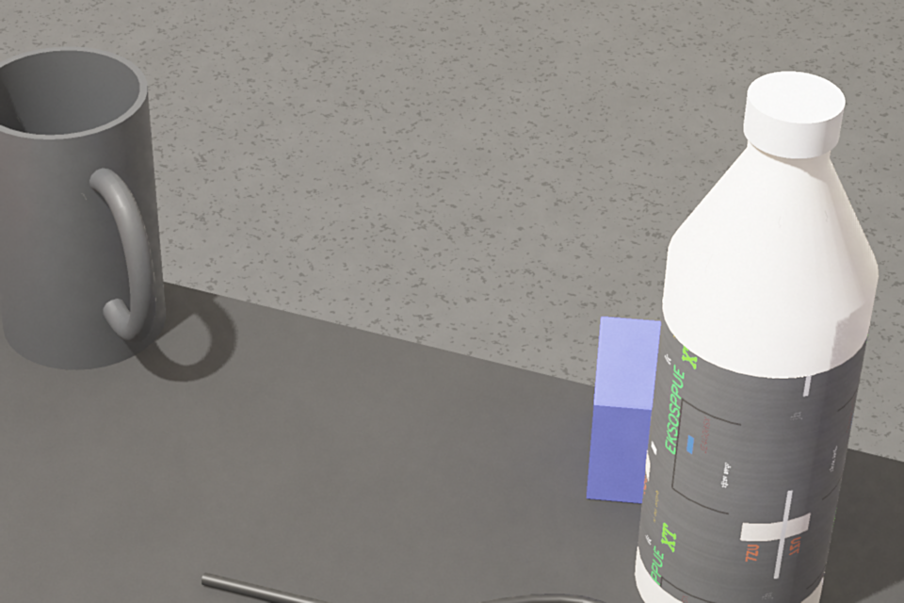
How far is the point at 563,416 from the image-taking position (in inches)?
33.45

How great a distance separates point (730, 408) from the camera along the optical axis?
68.6 cm

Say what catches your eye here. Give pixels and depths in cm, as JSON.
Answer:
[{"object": "mug", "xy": [77, 209], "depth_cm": 81.9}]

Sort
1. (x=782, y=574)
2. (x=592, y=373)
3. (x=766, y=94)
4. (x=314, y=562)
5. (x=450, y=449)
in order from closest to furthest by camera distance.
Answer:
(x=766, y=94) < (x=782, y=574) < (x=314, y=562) < (x=450, y=449) < (x=592, y=373)

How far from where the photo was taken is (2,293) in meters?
0.862

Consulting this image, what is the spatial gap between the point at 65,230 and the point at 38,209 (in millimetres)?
14

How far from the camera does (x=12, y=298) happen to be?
856 mm

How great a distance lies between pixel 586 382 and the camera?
199.4 cm

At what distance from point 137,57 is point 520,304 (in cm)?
64.1

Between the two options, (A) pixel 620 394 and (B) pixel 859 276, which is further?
(A) pixel 620 394

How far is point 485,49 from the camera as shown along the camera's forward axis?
2482 millimetres

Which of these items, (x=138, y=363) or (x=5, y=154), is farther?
(x=138, y=363)

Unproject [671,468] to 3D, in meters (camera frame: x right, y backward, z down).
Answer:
(0.076, -0.719, 0.058)

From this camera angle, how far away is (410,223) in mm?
2195

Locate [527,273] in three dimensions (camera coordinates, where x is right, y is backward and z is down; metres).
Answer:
(0.078, -2.130, -0.028)

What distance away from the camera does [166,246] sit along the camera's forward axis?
2.154 m

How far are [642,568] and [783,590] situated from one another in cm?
5.5

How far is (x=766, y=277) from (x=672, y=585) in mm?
141
